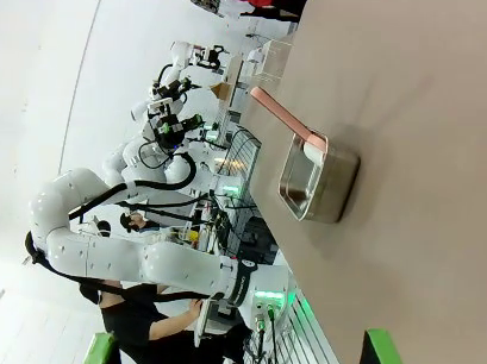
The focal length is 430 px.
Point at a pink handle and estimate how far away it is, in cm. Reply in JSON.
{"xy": [264, 99], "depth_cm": 60.8}
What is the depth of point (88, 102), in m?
4.145
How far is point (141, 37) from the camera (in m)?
4.007
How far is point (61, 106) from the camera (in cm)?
408.2
